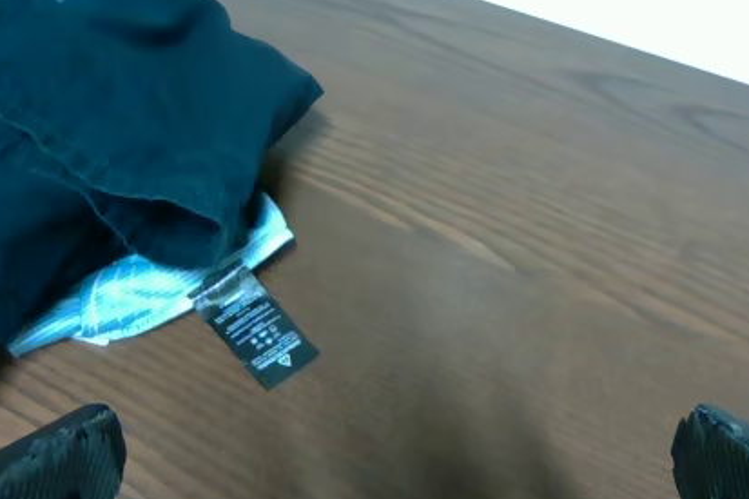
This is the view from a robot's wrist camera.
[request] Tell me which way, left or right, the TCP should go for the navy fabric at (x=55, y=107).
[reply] left
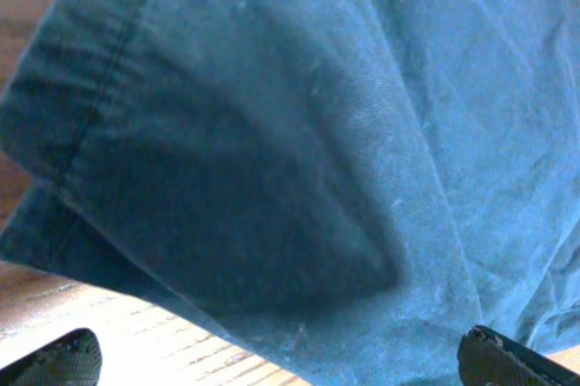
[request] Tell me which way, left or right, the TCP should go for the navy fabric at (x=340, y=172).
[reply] right
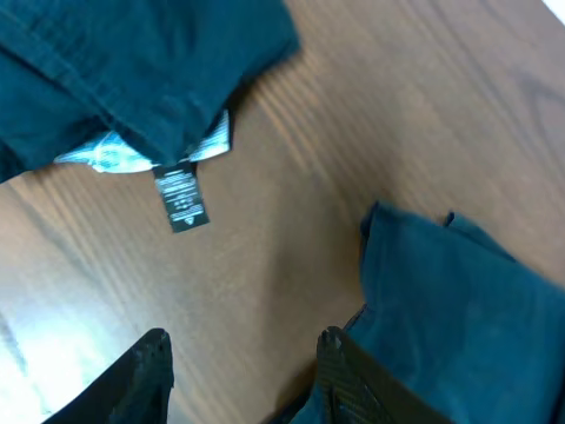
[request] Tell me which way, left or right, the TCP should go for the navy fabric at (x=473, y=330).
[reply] right
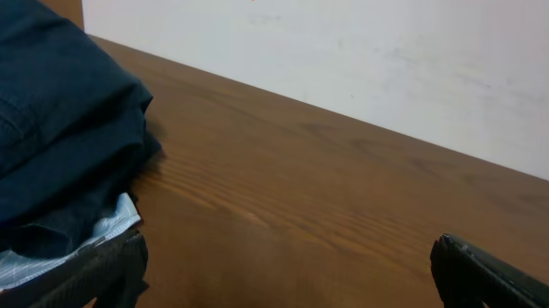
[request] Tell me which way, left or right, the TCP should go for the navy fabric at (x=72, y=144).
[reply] left
